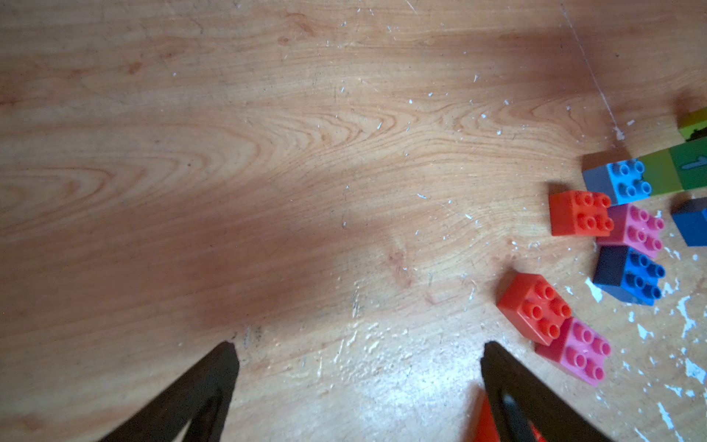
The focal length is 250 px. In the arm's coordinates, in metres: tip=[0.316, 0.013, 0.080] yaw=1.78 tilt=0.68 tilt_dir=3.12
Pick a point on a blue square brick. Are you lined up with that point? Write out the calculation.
Blue square brick: at (627, 275)
Going straight down, the gripper lands at: (338, 319)
Gap right in the image ≈ 0.213 m
Gap up in the image ≈ 0.023 m
Image right, in the arm's axes = (cos(yaw), sin(yaw)) = (cos(1.78), sin(1.78)) = (-0.208, 0.978)
Image up, in the arm's axes = (-sin(yaw), cos(yaw)) = (-0.978, -0.208)
Move = gap right · image right + gap up · image up = 0.213 · (-0.208, 0.978) + 0.023 · (-0.978, -0.208) = (-0.067, 0.204) m
New position = tip + move = (0.316, 0.013) + (-0.067, 0.204) = (0.249, 0.217) m
Length of the move = √((-0.067)² + 0.204²) = 0.215 m
Lined up (within 0.02 m)? 0.215 ≥ 0.02, so no
